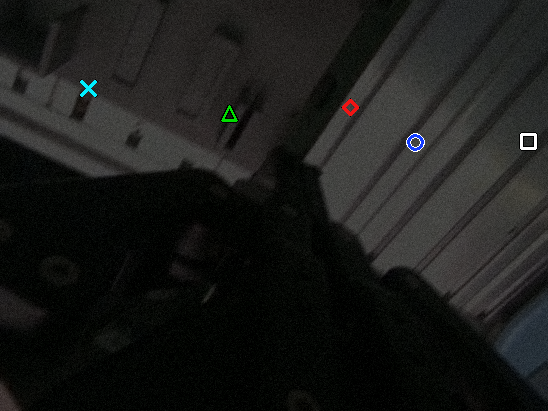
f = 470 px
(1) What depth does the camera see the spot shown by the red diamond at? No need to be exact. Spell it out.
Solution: Thirty-one centimetres.
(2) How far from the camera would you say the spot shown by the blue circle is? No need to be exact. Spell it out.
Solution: Thirty-two centimetres.
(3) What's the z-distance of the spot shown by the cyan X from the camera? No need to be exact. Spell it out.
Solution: Thirty centimetres.
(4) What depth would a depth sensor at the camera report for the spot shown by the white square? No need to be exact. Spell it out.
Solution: Thirty-two centimetres.
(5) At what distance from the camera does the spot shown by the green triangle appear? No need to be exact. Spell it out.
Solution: Thirty centimetres.
